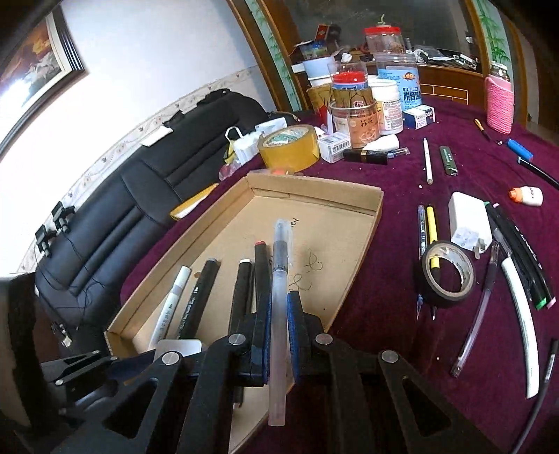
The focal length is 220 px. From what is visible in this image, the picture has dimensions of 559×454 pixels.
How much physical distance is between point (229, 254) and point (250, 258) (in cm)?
3.4

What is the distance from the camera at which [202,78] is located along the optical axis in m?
1.164

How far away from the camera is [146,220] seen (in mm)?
951

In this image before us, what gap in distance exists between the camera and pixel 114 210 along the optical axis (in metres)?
0.852

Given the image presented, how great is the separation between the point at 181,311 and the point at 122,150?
1.269 metres

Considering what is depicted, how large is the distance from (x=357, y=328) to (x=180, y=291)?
0.202 meters

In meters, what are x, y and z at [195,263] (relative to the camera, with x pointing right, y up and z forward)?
(-0.109, -0.031, 0.273)

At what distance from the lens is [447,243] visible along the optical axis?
0.148m

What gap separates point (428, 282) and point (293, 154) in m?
0.280

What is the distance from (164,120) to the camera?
1.098 meters

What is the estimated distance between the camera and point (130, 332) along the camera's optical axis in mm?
212

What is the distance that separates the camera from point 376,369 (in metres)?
0.064

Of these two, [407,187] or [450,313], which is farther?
[407,187]

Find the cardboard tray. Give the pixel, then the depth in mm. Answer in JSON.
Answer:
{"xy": [363, 199], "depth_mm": 222}

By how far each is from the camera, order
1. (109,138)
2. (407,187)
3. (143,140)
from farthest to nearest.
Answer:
(143,140), (109,138), (407,187)

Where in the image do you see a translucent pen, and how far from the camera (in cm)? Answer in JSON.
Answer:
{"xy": [280, 279], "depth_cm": 13.7}

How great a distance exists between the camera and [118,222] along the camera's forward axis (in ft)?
2.856

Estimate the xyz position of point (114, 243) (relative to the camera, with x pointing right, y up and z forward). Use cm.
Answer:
(-81.4, -1.7, 85.8)

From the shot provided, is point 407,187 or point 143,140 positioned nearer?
point 407,187
